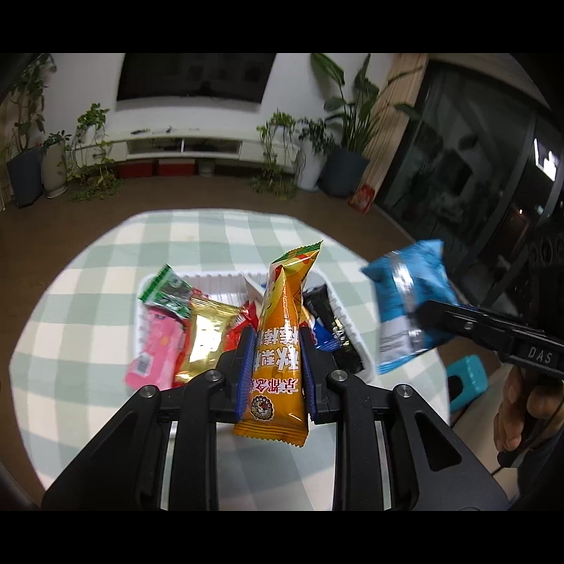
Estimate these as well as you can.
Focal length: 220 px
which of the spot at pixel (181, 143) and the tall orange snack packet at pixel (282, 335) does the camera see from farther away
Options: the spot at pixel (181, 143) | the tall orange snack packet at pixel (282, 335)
the spot at pixel (181, 143)
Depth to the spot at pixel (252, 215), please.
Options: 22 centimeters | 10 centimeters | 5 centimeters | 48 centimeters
48 centimeters
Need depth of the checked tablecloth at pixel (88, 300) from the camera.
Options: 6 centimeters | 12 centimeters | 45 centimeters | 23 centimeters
23 centimeters
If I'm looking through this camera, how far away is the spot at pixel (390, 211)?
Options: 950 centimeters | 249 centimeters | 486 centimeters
249 centimeters
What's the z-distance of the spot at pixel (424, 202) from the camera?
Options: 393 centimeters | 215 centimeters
215 centimeters
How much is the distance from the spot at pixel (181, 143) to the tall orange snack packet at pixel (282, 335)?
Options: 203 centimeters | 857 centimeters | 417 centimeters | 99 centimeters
203 centimeters
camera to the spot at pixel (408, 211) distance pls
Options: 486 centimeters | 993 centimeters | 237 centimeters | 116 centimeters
237 centimeters
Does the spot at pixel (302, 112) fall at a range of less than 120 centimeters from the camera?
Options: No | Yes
No
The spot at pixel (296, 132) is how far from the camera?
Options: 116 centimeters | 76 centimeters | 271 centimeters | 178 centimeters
178 centimeters
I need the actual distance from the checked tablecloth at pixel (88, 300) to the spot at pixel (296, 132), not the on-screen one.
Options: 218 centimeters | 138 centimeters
218 centimeters
